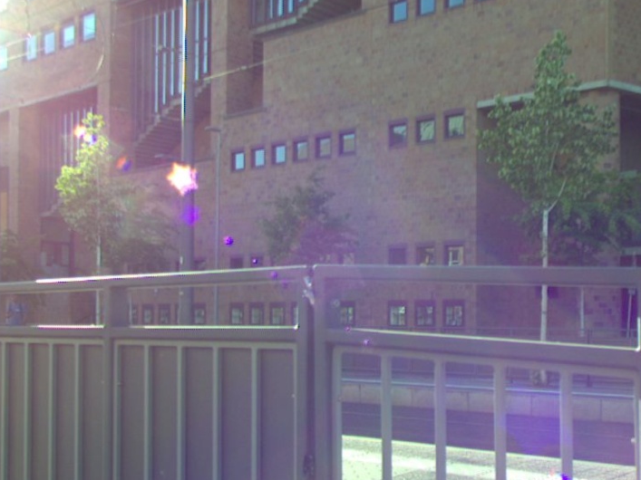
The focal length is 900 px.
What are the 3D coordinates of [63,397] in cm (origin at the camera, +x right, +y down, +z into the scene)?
(-462, 276, 1607)

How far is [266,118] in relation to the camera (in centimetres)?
3750

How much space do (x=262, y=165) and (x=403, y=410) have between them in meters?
28.1

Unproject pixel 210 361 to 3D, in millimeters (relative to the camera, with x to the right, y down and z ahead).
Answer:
(-2528, 2738, 20686)

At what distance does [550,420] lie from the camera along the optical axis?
1199cm

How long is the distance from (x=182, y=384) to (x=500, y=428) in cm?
747

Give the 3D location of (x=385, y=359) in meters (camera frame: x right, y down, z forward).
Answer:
(1.27, 2.26, 17.48)

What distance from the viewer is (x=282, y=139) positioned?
36732mm

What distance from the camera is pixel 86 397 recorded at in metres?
16.1

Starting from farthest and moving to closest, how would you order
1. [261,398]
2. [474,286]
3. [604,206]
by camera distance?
1. [474,286]
2. [604,206]
3. [261,398]

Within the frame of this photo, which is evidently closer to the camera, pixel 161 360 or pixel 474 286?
pixel 161 360

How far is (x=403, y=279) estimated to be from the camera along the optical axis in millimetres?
32284

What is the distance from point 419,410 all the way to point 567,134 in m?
5.22

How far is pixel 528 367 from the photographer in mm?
15542

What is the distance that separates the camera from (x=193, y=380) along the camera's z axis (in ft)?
55.0

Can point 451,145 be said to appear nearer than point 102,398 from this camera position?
No

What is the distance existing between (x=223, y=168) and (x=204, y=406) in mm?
25407

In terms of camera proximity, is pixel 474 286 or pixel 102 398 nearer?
pixel 102 398

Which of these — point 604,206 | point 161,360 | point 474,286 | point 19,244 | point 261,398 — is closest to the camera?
point 261,398

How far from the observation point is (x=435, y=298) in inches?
1234

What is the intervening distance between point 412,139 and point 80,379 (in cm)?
1704

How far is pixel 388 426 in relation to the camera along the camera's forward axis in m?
11.5

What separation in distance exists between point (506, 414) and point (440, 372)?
4192mm
